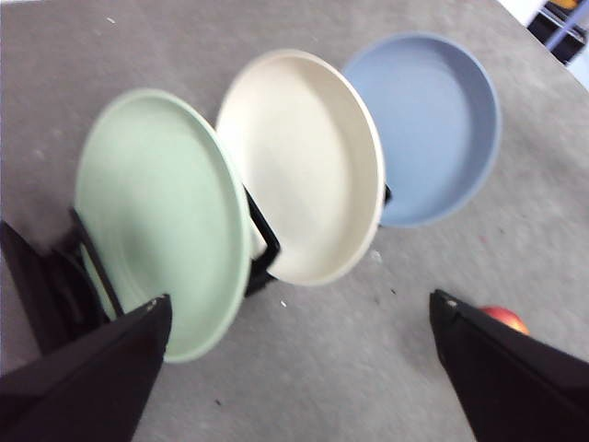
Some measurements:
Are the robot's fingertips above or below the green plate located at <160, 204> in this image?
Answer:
below
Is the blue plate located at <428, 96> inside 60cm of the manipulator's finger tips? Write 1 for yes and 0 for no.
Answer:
1
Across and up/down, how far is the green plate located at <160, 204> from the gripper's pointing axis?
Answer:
11.7cm left, then 3.8cm down
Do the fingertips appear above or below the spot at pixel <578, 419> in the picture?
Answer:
above
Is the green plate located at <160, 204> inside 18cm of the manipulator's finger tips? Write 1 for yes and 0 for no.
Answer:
0
